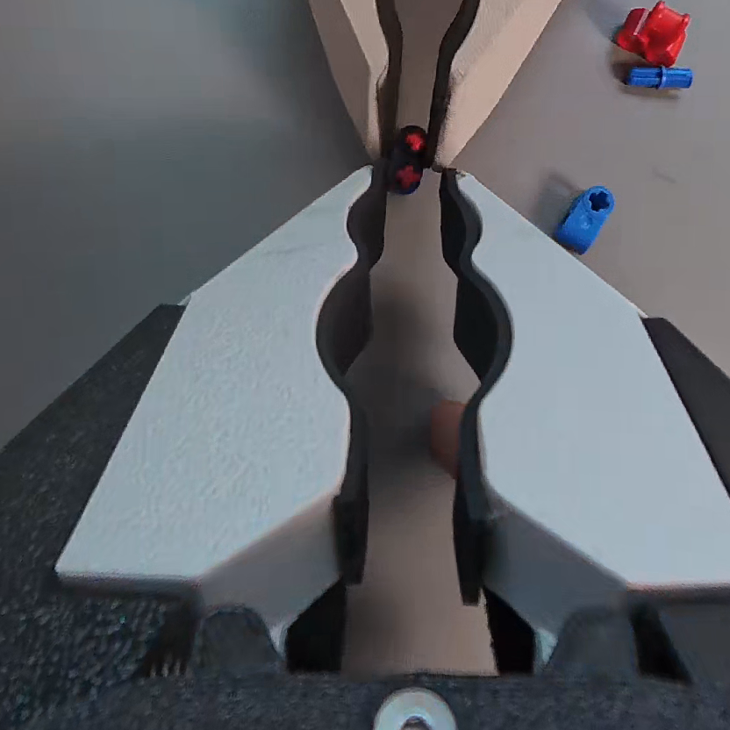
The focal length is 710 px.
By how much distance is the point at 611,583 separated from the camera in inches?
2.62

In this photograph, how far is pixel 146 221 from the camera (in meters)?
0.155

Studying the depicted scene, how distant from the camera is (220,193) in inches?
6.13

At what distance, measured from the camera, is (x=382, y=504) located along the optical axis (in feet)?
0.515

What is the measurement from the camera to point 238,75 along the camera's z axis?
156 mm

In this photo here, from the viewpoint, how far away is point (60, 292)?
0.504 feet

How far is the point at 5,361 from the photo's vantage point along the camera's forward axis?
153 mm

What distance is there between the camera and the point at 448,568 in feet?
0.516

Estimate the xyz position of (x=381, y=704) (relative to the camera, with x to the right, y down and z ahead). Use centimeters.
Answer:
(0.2, 2.4, 5.7)

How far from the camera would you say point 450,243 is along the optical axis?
125 mm
